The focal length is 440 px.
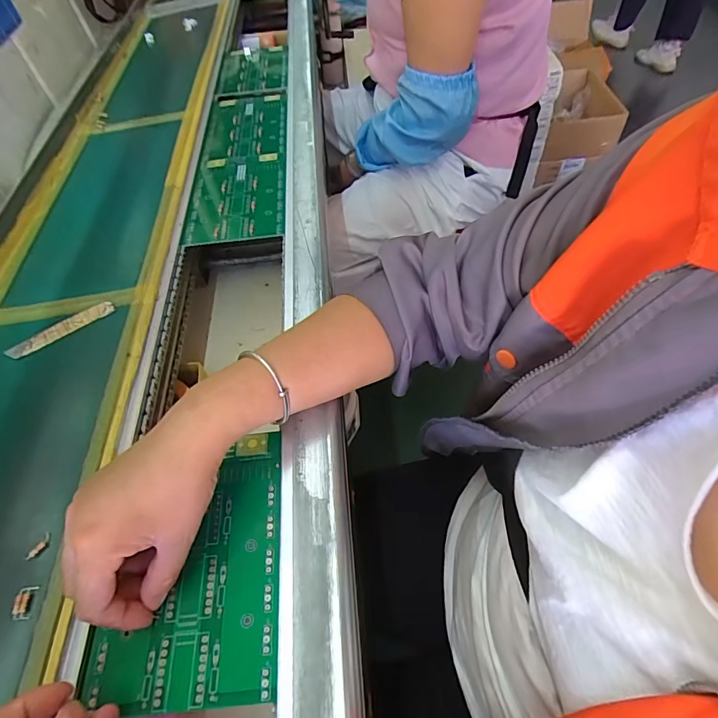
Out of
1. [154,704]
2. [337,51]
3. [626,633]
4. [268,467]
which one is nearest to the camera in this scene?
[626,633]

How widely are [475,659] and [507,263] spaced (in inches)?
12.27

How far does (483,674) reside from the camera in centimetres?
34.2

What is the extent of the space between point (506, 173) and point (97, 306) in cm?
72.8

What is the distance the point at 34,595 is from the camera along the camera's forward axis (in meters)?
0.30

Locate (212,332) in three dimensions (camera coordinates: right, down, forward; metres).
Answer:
(-0.193, -0.034, 0.576)

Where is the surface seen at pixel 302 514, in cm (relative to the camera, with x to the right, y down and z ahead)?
(-4.1, 11.3, 31.9)

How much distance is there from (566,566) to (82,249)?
0.97m

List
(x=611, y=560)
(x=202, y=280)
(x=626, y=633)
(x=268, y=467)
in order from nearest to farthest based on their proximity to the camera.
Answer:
(x=626, y=633), (x=611, y=560), (x=268, y=467), (x=202, y=280)

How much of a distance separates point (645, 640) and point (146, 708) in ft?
0.92

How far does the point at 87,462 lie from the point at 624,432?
37.6 cm

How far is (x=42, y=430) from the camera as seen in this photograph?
747 mm

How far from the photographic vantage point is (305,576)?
0.29m

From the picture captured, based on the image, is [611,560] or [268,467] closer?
[611,560]

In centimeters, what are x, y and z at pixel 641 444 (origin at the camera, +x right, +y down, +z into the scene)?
(14.3, 4.3, 22.2)

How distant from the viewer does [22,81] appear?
0.91 metres

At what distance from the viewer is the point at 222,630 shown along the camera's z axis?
0.29 m

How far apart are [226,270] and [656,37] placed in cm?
220.1

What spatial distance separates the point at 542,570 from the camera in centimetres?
26.2

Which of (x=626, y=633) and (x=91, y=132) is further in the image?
(x=91, y=132)

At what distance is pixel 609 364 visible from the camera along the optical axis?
0.741 ft

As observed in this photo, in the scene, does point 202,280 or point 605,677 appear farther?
point 202,280

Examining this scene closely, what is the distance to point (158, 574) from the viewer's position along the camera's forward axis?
28.3 cm
